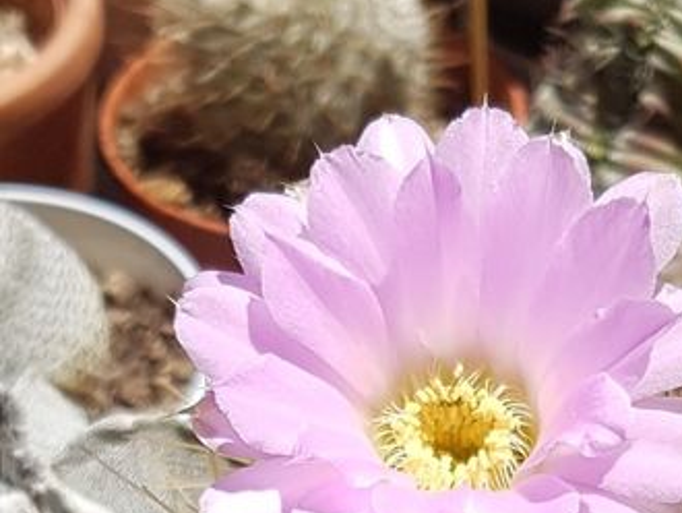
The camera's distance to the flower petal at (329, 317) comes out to 261mm.
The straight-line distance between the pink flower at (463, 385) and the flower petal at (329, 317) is 20mm.
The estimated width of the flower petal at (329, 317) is 11mm.
